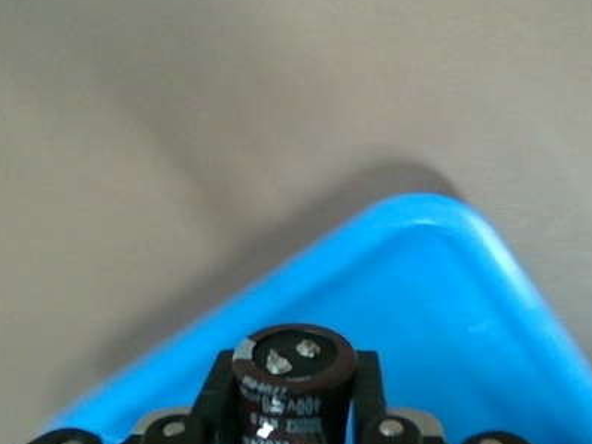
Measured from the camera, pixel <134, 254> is 30 cm away.
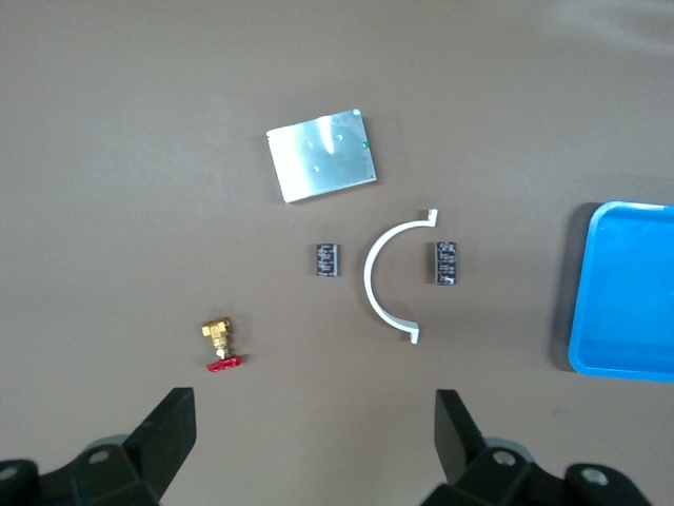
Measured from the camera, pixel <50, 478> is 10 cm away.
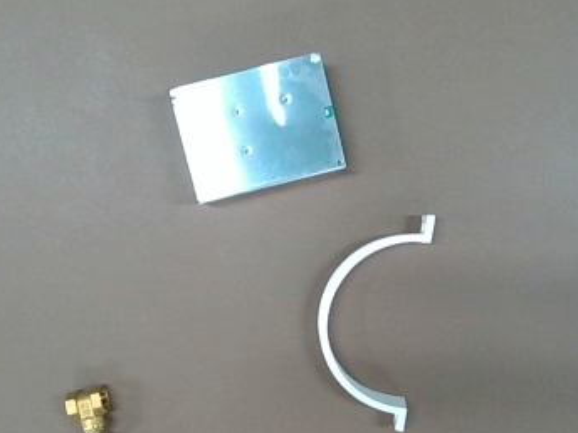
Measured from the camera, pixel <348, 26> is 60 cm away.
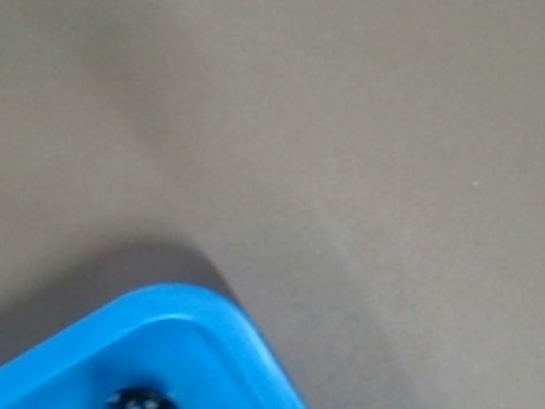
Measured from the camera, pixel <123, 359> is 31 cm away.
